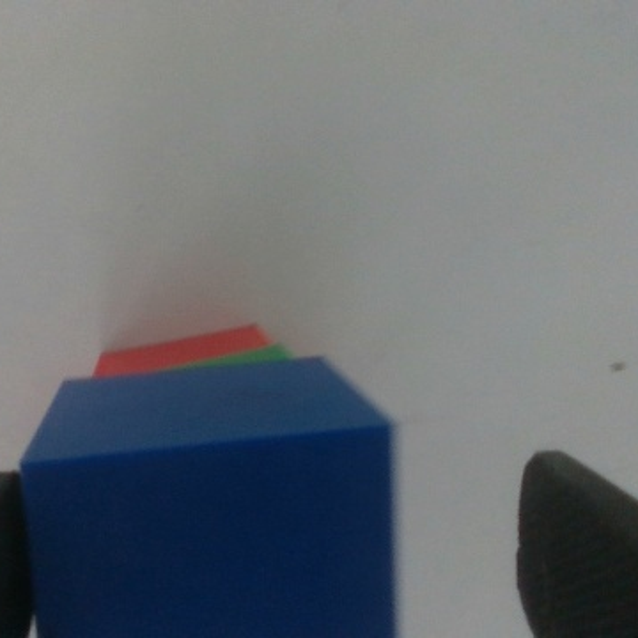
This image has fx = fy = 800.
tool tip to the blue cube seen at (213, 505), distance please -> Roughly 11 millimetres.
